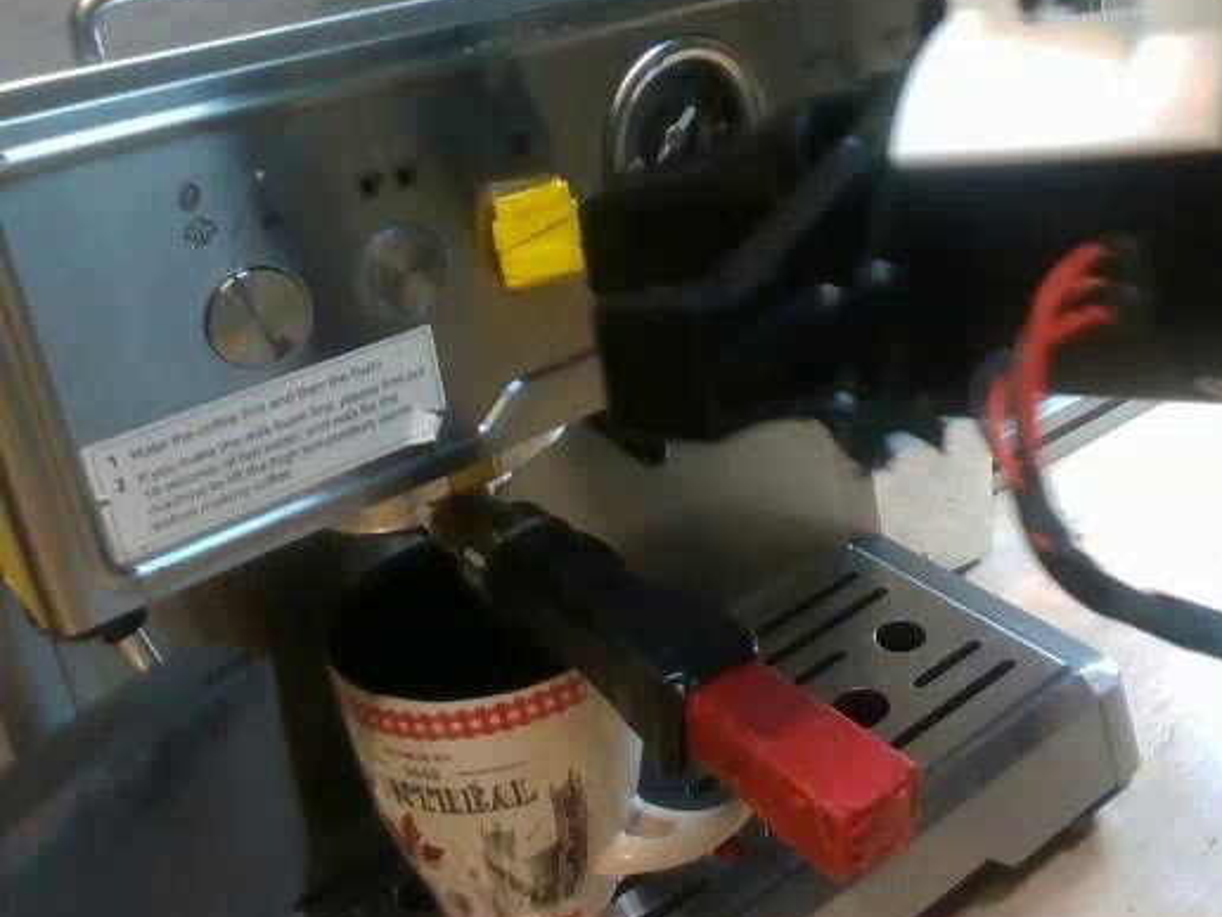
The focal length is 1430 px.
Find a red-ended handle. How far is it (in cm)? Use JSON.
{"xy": [834, 790], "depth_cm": 25.8}
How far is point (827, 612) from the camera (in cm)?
52.0
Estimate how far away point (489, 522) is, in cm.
33.5
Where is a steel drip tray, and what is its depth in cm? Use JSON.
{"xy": [1012, 716], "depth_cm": 47.1}
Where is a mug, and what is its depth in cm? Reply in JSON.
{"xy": [503, 766], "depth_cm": 35.8}
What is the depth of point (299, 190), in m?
0.27
